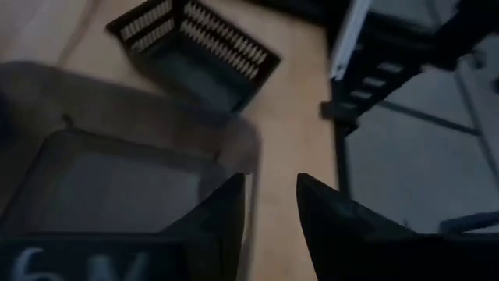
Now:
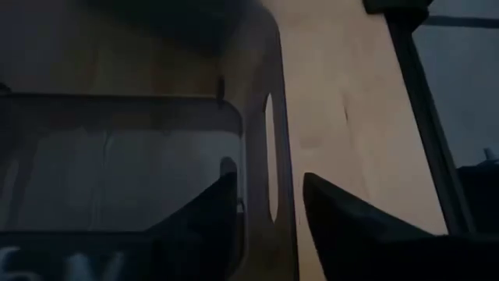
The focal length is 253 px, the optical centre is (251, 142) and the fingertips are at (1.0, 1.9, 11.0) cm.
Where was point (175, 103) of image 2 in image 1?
[183, 157]
